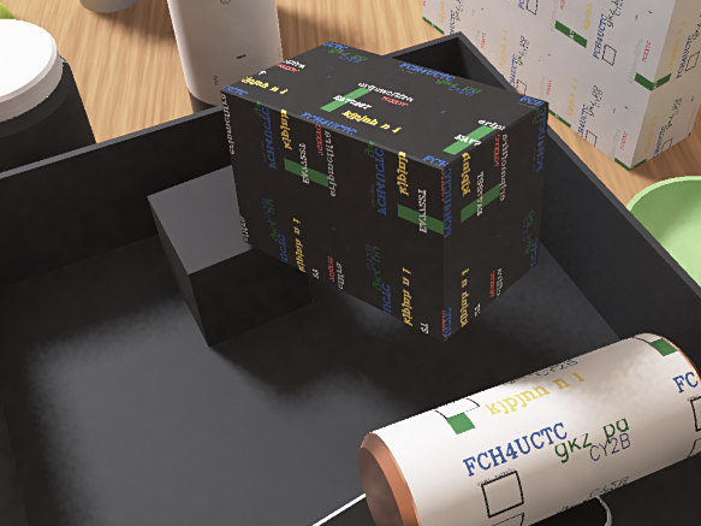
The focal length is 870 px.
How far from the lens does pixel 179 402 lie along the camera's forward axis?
1.404ft

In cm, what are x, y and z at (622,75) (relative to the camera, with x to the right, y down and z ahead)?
(15.3, -10.6, 48.8)

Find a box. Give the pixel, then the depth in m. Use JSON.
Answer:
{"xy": [390, 179], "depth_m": 0.321}

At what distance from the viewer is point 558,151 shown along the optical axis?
43.3cm

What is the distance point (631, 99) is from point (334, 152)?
0.232m

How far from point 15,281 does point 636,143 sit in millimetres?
359

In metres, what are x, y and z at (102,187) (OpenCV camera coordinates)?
(-0.130, -0.040, 0.461)

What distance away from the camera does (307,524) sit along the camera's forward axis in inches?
15.15

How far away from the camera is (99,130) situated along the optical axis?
567mm

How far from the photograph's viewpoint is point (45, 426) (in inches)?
16.63

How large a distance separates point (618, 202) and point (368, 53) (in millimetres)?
134

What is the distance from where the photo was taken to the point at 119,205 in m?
0.475

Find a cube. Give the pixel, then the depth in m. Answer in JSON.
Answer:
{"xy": [221, 260], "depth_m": 0.409}

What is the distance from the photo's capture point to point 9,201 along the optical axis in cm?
44.3

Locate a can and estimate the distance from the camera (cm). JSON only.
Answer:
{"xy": [533, 447], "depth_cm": 31.7}

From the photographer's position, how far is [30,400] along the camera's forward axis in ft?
1.419
